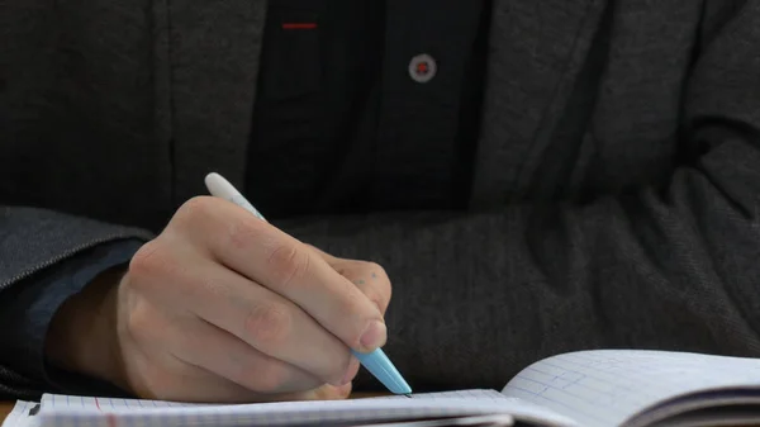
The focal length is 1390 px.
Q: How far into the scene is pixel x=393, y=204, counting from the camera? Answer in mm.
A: 864 mm
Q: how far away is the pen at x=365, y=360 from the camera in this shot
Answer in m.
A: 0.593 m
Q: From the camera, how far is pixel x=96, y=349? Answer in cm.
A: 66.9 cm
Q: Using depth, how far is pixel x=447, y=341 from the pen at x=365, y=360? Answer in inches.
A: 6.5 in
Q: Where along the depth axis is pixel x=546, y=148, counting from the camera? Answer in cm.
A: 84.9 cm
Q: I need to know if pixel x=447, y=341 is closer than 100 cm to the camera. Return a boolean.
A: true
